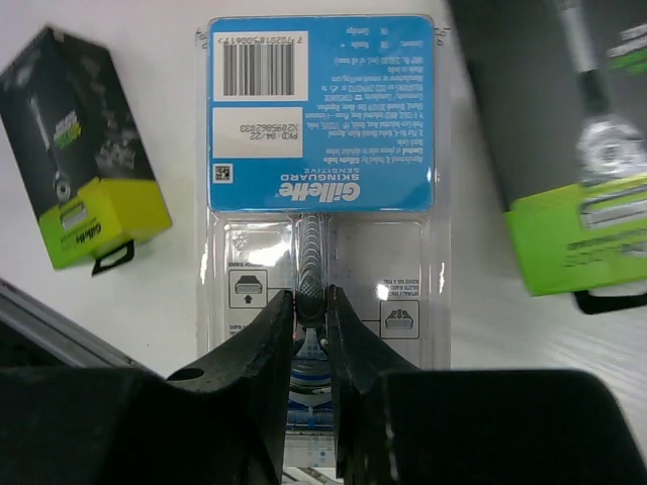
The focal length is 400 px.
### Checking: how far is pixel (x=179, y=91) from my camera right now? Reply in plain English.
Pixel (x=179, y=91) lies at roughly 0.334 metres from the camera.

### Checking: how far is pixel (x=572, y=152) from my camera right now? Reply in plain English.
Pixel (x=572, y=152) lies at roughly 0.182 metres from the camera.

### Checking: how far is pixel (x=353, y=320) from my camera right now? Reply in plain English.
Pixel (x=353, y=320) lies at roughly 0.106 metres from the camera.

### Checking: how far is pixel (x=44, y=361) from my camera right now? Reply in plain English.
Pixel (x=44, y=361) lies at roughly 0.445 metres from the camera.

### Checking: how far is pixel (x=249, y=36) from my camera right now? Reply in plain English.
Pixel (x=249, y=36) lies at roughly 0.142 metres from the camera.

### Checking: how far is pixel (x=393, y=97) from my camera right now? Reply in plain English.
Pixel (x=393, y=97) lies at roughly 0.142 metres from the camera.

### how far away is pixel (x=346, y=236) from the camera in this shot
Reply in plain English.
The estimated depth of pixel (x=346, y=236) from the camera is 0.157 metres.

